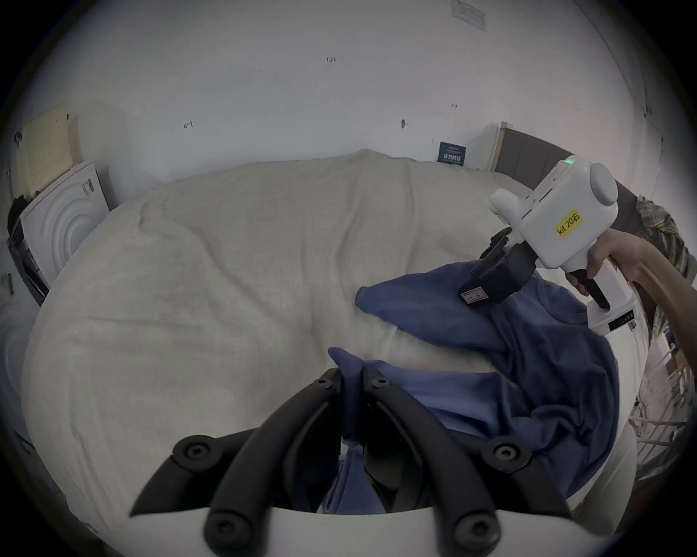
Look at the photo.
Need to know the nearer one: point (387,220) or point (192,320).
Point (192,320)
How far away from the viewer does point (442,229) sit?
0.349 meters
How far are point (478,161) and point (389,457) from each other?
1.366 meters
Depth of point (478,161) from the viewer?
0.924 meters
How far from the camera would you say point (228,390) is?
0.145 meters
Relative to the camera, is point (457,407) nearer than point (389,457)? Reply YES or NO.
NO
